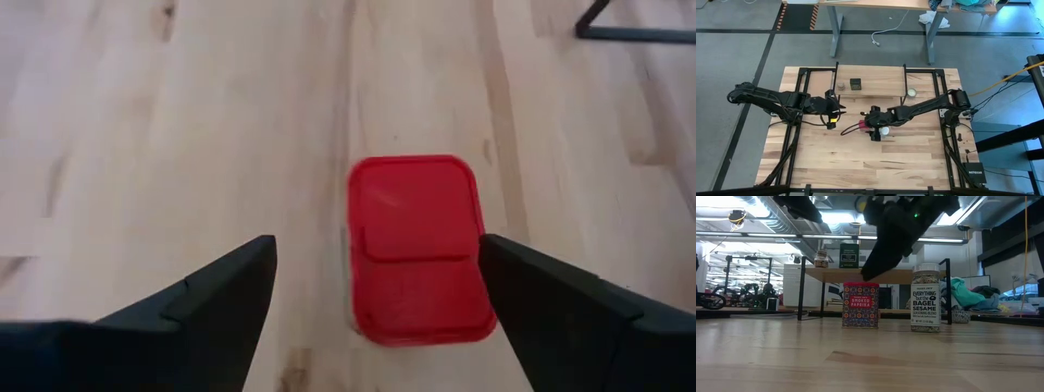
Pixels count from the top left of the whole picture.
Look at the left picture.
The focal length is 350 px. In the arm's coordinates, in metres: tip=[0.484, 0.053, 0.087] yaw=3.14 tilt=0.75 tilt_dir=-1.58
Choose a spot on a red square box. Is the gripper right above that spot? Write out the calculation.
Red square box: pixel (416, 245)
Going straight down, the gripper lands at: (379, 257)
Gap right in the picture: about 0.012 m
Gap up in the picture: about 0.004 m
Picture right, in the arm's axes = (cos(yaw), sin(yaw)) = (cos(3.14), sin(3.14)) = (-1.000, 0.002)
Picture up, in the arm's axes = (-sin(yaw), cos(yaw)) = (-0.002, -1.000)
Move = gap right * picture right + gap up * picture up = 0.012 * (-1.000, 0.002) + 0.004 * (-0.002, -1.000) = (-0.012, -0.004) m
New position = tip + move = (0.484, 0.053) + (-0.012, -0.004) = (0.472, 0.049) m
Length of the move = sqrt((-0.012)^2 + (-0.004)^2) = 0.013 m
Lined up (within 0.02 m)? 0.013 < 0.02, so yes
